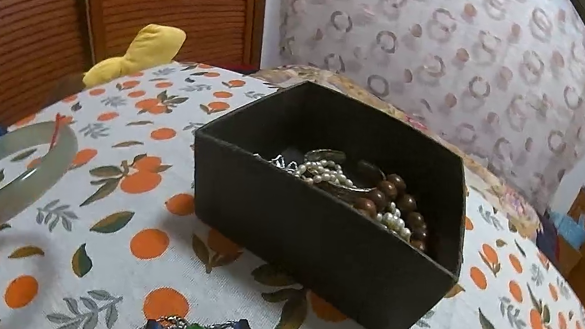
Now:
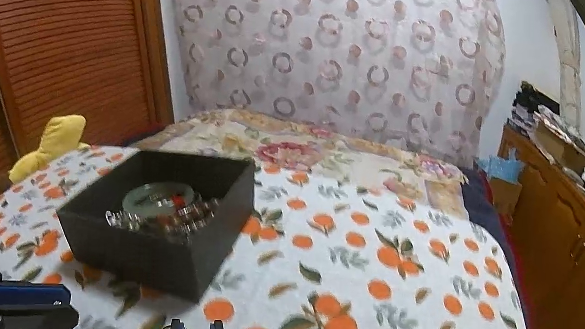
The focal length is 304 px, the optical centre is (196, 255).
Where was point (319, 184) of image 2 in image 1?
[478, 202]
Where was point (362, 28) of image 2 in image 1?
[475, 35]
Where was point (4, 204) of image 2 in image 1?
[76, 107]
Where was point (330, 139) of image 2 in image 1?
hidden
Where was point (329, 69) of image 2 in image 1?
[433, 63]
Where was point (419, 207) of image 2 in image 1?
[551, 267]
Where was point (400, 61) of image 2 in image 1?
[504, 83]
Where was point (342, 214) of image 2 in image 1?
[503, 252]
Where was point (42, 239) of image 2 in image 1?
[133, 167]
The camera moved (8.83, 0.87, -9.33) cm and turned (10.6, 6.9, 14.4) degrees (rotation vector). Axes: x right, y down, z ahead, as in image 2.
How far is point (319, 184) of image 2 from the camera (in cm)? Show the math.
Same point in image 1: (478, 202)
Lens distortion: too large to triangulate
Depth by eye ≈ 33.3 cm
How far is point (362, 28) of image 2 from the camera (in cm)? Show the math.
Same point in image 1: (475, 35)
Lens distortion: too large to triangulate
Depth by eye ≈ 124.5 cm
